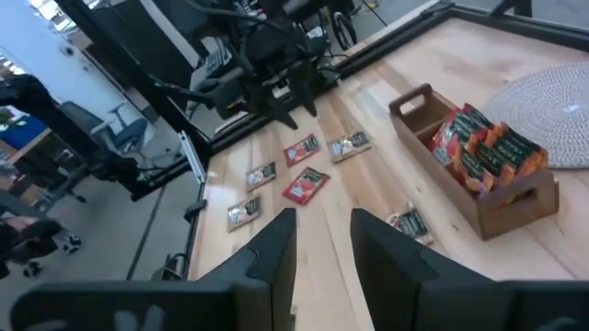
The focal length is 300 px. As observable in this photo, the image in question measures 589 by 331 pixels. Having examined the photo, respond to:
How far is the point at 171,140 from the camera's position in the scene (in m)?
3.19

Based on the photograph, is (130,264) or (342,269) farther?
(130,264)

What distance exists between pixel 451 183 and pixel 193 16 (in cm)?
36.5

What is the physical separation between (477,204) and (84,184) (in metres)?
5.21

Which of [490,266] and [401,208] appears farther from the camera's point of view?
[401,208]

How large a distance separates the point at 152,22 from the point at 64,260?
2.80 meters

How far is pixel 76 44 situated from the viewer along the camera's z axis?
3.38 meters

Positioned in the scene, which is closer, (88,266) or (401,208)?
(401,208)

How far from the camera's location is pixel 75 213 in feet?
12.09

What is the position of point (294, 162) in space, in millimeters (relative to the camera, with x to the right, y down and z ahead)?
(-3, -12, 616)

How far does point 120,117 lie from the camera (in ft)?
10.99

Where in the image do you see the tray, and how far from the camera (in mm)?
(515, 199), 293 mm

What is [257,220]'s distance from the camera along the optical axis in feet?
1.77

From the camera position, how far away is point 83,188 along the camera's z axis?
4.14 metres

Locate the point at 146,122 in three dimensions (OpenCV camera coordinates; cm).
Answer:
(-167.3, -50.9, 335.4)

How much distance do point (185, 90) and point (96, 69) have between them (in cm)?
354.9

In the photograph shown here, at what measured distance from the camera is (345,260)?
0.39 meters

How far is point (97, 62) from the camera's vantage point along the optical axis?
3.47m
